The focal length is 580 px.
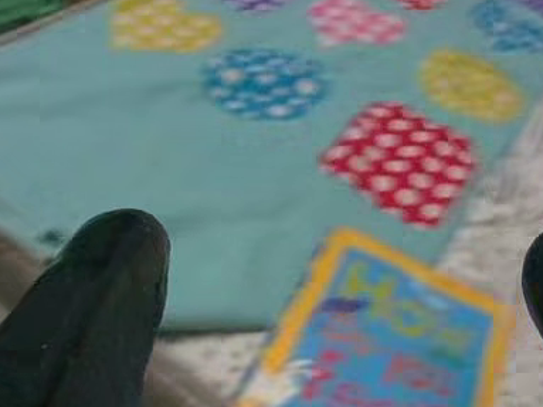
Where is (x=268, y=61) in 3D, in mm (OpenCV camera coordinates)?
(-3, -163, 667)

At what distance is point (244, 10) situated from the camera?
73.3cm

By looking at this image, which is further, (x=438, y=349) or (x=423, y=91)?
(x=423, y=91)

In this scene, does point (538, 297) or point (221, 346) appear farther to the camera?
point (221, 346)

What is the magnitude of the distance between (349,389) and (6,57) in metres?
0.490

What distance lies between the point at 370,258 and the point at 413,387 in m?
0.116

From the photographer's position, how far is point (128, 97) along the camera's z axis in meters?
0.601

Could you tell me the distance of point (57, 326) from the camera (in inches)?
2.61

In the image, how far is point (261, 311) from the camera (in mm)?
444

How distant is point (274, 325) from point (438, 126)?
0.314 m

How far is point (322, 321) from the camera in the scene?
1.448ft

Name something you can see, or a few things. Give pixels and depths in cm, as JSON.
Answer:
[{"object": "picture book", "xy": [387, 370], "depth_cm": 42.1}]

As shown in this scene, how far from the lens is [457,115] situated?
640mm

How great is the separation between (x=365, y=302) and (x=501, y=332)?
115 mm

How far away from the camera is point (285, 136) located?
58.4cm

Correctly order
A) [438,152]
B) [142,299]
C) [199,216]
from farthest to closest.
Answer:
[438,152]
[199,216]
[142,299]

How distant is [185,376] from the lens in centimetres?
41.6

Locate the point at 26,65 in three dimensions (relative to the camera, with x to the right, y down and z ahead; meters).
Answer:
(-0.254, -0.143, 0.619)
